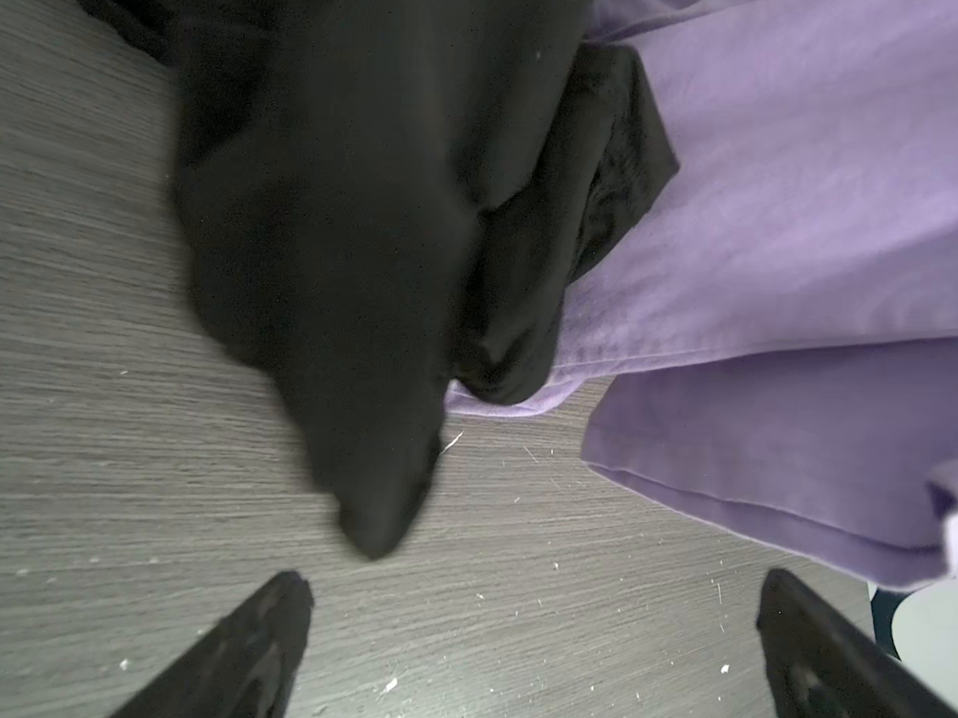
Give the horizontal offset in the image from the fingertips to the lavender cloth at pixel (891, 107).
a. left: 117 millimeters
b. right: 117 millimeters
=> b.
How far up or down in the gripper frame must the TCP shift to be aligned with the lavender cloth?
a. up: 83 millimeters
b. down: 83 millimeters
=> a.
tcp to the lavender cloth along the approach axis, how far
a. 153 millimeters
b. 242 millimeters
c. 61 millimeters
d. 97 millimeters
=> d.
